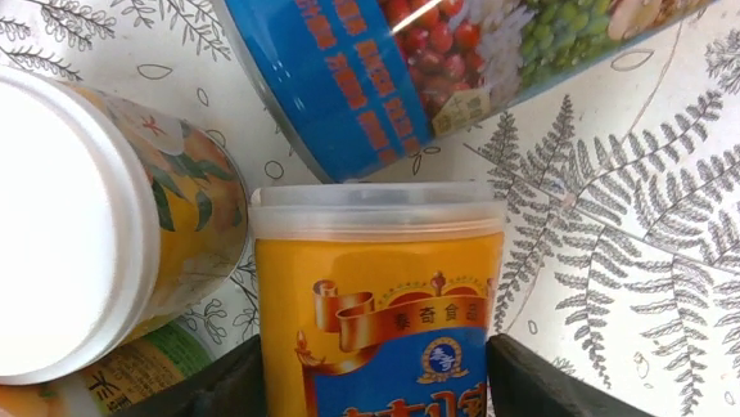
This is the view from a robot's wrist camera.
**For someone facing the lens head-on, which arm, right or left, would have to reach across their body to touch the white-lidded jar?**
left

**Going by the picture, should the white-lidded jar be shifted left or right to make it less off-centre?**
right

